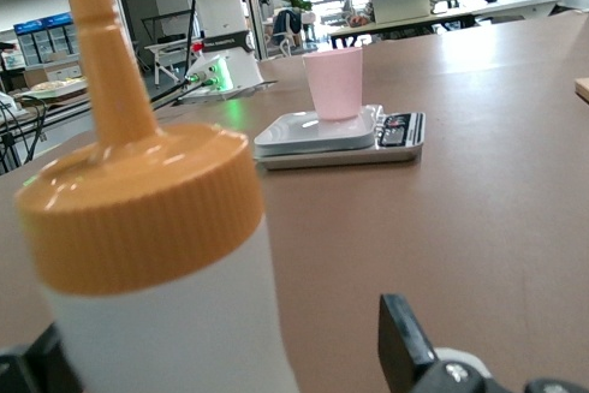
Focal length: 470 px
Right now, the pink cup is 42.5 cm from the gripper tips.
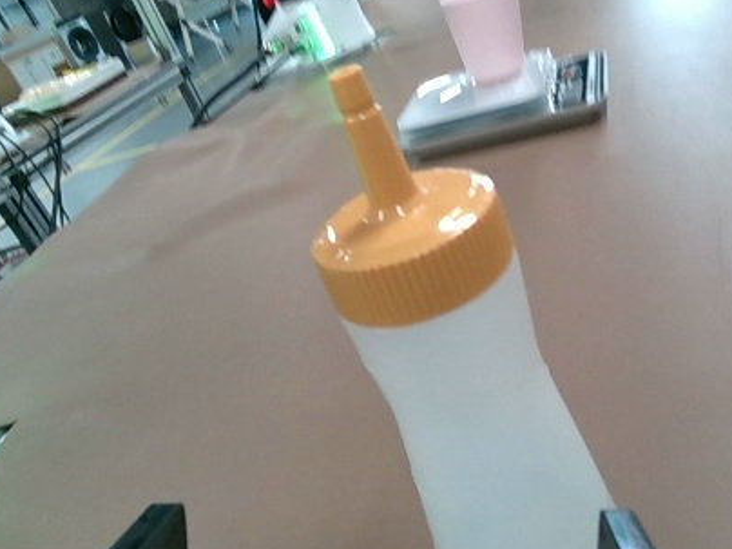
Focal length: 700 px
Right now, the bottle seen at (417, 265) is 6.1 cm from the gripper tips.
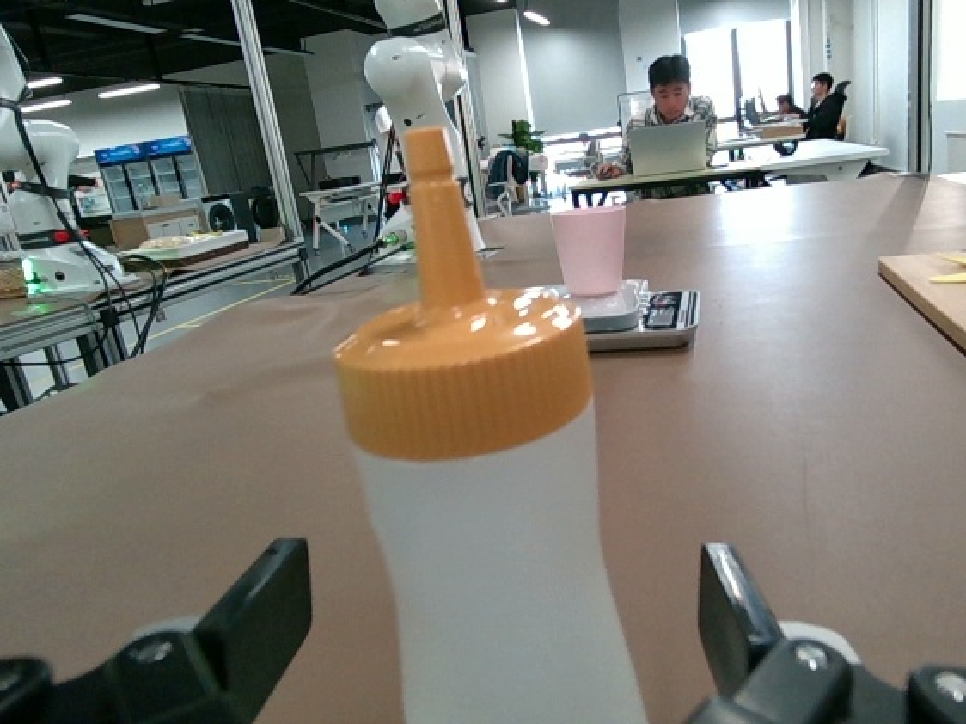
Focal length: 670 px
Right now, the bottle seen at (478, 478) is 5.1 cm from the gripper tips.
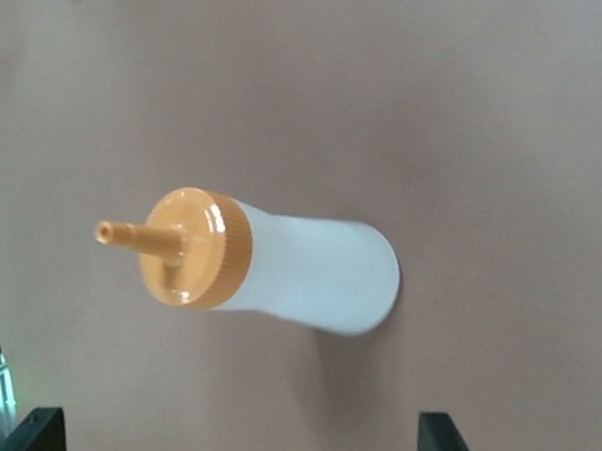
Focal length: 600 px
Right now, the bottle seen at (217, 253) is 9.6 cm from the gripper tips.
